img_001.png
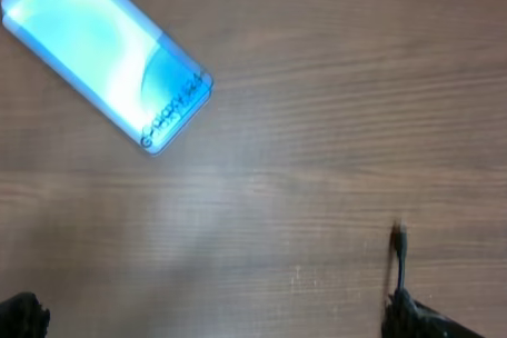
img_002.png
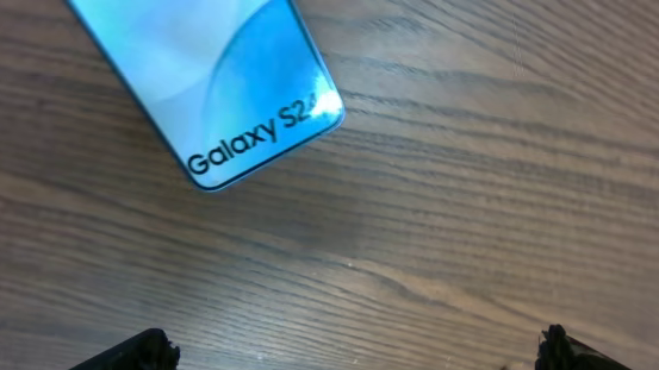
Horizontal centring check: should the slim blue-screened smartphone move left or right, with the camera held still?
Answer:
right
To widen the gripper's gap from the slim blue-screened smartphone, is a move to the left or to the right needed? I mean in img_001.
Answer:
right
